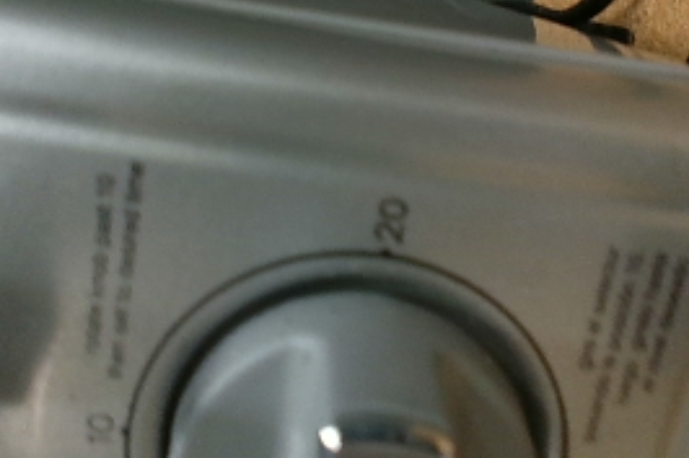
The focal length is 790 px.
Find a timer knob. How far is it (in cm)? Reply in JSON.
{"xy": [345, 373], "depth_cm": 6.5}
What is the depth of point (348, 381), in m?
0.06
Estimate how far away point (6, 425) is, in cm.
7.7
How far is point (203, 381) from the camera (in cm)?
7.5
